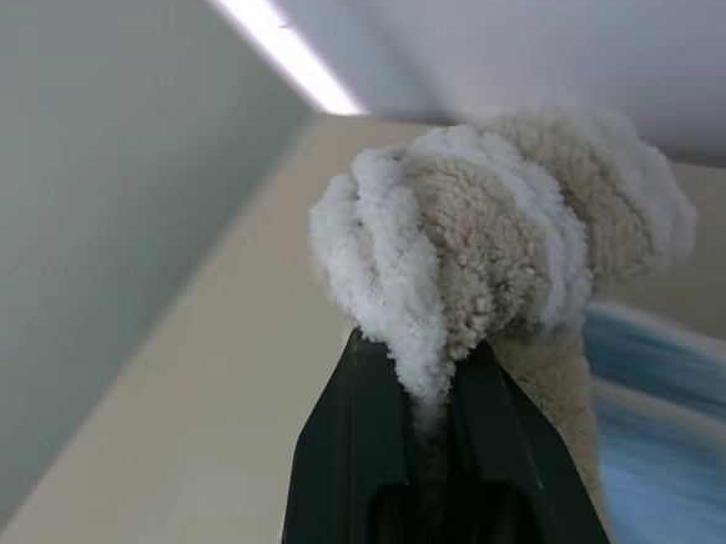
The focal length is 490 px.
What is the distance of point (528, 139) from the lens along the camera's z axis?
9.0cm

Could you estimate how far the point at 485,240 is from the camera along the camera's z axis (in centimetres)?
7.7

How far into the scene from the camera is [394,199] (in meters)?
0.080

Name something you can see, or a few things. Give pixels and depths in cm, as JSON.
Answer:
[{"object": "towel", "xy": [507, 226], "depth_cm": 7.9}]

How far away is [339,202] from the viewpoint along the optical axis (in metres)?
0.086

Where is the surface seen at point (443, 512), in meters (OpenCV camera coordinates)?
(0.011, 0.033, 0.068)

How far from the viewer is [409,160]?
0.088 metres

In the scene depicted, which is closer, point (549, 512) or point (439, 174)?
point (549, 512)

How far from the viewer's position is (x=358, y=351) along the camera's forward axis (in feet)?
0.233

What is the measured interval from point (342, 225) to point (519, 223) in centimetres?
2.9

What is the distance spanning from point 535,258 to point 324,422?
1.63 inches

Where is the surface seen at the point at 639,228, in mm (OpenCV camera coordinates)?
(46, -7, 84)

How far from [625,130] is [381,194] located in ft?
0.151

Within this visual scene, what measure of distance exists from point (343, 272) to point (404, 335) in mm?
14

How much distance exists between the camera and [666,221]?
3.29 inches

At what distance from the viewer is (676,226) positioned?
84 mm

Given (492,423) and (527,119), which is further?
(527,119)
